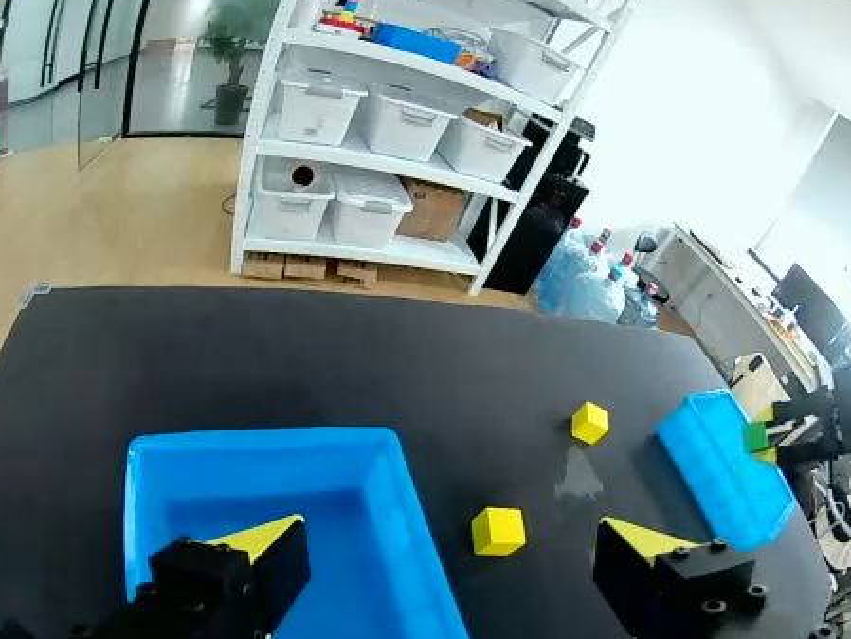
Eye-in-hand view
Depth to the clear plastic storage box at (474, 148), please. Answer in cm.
The clear plastic storage box at (474, 148) sits about 133.6 centimeters away.
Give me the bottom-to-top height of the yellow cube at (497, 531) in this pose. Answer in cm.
It stands 2.8 centimeters high.
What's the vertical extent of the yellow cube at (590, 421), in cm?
It's 3.0 centimeters tall.
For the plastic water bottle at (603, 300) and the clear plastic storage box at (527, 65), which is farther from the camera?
The plastic water bottle sits farther back.
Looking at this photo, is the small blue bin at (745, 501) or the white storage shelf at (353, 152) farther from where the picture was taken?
The white storage shelf, it's more distant.
